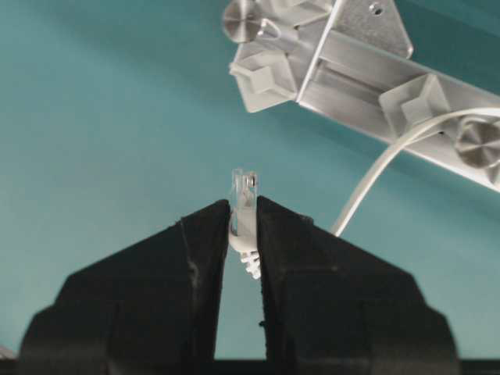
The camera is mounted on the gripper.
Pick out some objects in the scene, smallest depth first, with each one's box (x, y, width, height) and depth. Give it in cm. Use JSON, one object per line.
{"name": "silver metal fixture", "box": [223, 0, 38, 43], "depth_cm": 13.7}
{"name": "silver metal fixture", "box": [455, 116, 45, 53], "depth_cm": 17.1}
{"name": "silver metal fixture", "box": [230, 0, 270, 191], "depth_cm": 18.3}

